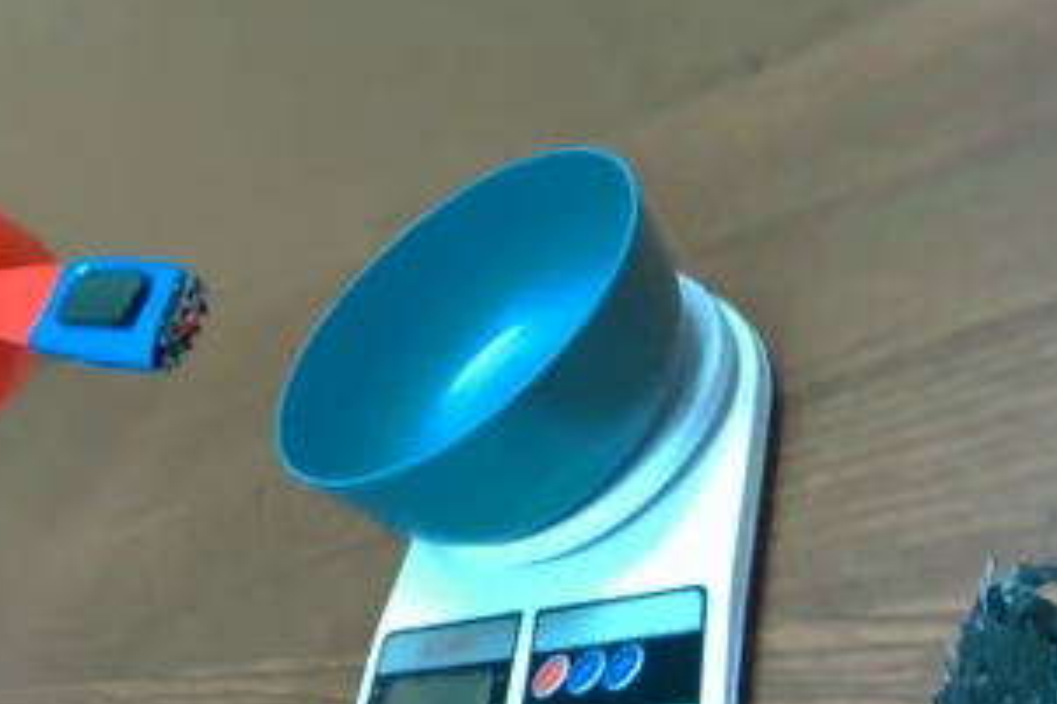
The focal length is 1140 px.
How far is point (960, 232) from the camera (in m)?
0.434
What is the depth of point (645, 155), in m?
0.653
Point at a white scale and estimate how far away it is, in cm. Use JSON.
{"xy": [547, 698], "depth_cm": 36.6}
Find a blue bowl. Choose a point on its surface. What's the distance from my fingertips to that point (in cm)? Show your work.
Where the fingertips would meet: pixel (408, 639), depth ≈ 9.5 cm
Blue bowl: pixel (554, 362), depth ≈ 35.1 cm
Ahead = object depth - fingertip depth = 35.1 - 9.5 = 25.6 cm
Right of the fingertips ≈ 4.4 cm
Down from the fingertips ≈ 0.9 cm
Total distance = √(ahead² + right² + down²) = √(25.6² + 4.4² + 0.9²) = 26.0 cm
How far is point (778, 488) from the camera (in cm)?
39.6
